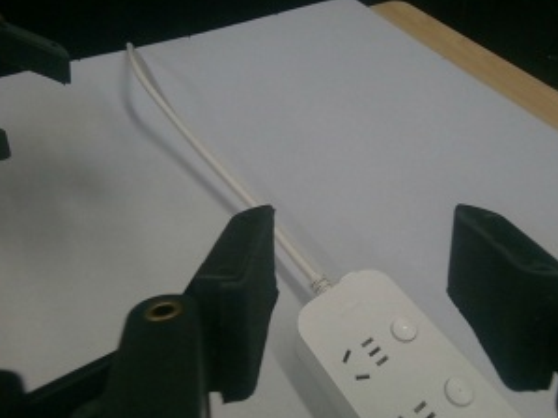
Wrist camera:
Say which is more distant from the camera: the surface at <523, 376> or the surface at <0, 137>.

The surface at <0, 137>.

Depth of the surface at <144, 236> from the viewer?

Around 31.3cm.

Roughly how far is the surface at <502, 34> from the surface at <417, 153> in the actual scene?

Around 158.6cm.

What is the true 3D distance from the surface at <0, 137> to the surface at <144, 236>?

Around 11.4cm.

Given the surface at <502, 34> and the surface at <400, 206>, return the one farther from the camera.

The surface at <502, 34>.

